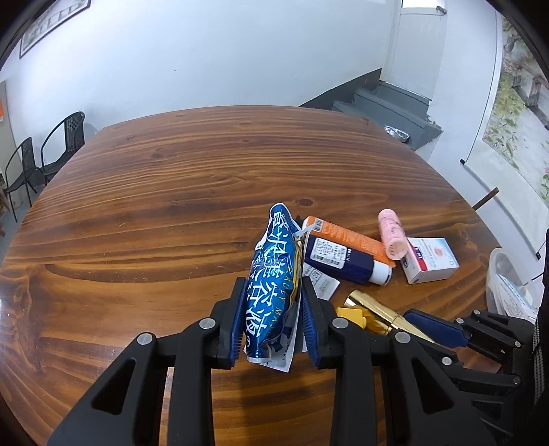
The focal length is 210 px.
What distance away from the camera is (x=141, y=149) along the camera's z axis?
0.35m

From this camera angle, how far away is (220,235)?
0.695 ft

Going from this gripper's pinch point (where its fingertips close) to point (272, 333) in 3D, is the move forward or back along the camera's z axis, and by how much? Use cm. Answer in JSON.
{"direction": "back", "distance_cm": 4.5}

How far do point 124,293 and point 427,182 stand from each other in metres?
0.54

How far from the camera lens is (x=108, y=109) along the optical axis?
1207 millimetres

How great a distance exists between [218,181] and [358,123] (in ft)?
1.79

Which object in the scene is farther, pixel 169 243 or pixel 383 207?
pixel 383 207

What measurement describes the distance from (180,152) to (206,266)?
0.25 metres

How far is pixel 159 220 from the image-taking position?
0.721 feet

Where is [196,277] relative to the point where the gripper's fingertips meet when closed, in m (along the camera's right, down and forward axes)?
(-0.065, 0.007, 0.045)

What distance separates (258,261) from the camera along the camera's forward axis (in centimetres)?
10.8

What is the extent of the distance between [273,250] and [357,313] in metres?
0.08

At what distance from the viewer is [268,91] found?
1.50 m

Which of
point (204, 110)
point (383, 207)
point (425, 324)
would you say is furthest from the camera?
point (204, 110)

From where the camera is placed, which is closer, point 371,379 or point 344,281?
point 371,379

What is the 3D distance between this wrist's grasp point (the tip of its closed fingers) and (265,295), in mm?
37

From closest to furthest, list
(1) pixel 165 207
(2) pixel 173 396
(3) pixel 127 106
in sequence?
(2) pixel 173 396 → (1) pixel 165 207 → (3) pixel 127 106

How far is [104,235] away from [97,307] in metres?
0.10

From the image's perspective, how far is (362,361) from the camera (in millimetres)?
56

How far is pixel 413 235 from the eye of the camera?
0.772 ft

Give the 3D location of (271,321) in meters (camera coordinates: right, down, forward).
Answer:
(0.001, 0.040, 0.086)

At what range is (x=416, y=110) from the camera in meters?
1.16

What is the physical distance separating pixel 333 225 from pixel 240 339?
0.15 meters

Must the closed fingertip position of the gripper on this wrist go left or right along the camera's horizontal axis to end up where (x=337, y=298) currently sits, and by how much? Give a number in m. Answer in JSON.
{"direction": "right", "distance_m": 0.059}

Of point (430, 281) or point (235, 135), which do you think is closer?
point (430, 281)

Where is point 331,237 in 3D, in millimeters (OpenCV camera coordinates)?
(58, 7, 195)

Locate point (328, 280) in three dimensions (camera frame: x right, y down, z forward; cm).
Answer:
(5.0, 4.3, 17.0)
